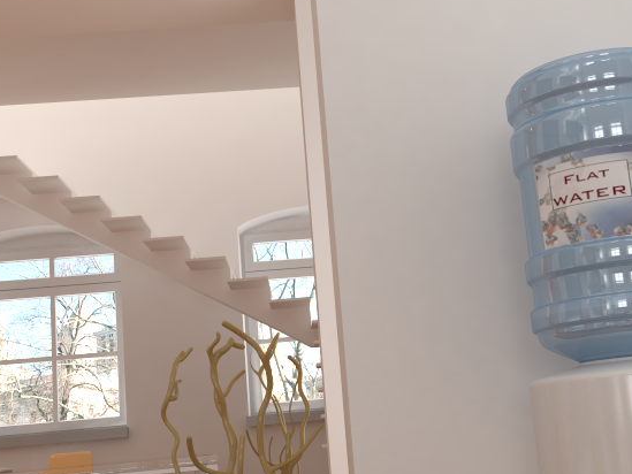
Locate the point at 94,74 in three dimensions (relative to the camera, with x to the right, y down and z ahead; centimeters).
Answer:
(-153, -113, 716)

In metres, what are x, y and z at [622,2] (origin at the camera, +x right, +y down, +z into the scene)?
(0.71, -0.55, 2.34)

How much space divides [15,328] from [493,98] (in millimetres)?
9166

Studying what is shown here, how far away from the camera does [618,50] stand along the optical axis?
73.4 inches

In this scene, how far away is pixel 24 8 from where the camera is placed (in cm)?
508

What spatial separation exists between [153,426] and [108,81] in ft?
9.48

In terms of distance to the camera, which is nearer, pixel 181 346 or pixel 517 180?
pixel 517 180

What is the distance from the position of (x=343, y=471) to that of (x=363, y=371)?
247cm

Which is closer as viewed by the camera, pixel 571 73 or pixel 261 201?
pixel 571 73

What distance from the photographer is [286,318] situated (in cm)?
794

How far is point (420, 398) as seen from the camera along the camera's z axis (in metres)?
2.17

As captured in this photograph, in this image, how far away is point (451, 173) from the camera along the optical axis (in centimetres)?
226

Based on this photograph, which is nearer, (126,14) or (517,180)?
(517,180)

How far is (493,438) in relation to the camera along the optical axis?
2.15m

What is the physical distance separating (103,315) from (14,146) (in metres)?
2.46

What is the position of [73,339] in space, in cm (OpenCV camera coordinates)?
(-249, 106, 1066)

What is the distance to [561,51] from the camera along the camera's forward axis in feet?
7.61

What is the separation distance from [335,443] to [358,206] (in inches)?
98.7

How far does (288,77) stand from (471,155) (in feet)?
17.5

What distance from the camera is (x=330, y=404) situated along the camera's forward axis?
4584mm

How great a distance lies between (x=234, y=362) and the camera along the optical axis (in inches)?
336

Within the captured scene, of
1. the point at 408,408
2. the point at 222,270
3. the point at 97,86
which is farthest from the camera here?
the point at 222,270

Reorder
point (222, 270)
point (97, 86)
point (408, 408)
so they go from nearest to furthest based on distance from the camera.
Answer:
1. point (408, 408)
2. point (97, 86)
3. point (222, 270)
